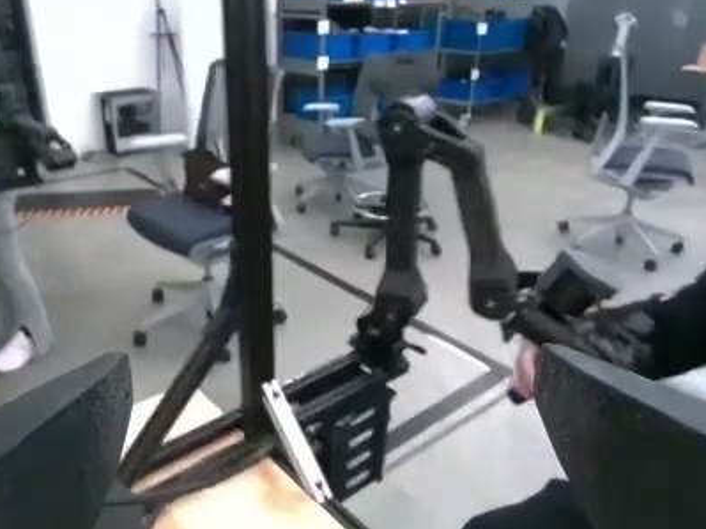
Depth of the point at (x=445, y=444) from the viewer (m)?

approx. 2.02 m

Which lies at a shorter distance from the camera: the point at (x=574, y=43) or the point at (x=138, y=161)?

the point at (x=138, y=161)

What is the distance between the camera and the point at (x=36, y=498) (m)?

approx. 0.07 m

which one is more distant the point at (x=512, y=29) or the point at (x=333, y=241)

the point at (x=512, y=29)

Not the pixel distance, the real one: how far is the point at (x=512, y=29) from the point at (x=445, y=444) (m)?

approx. 5.05 m

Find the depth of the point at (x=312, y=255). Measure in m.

approx. 3.38 m

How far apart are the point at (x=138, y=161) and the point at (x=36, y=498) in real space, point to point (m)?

approx. 5.43 m

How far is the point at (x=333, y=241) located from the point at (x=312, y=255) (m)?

approx. 0.26 m

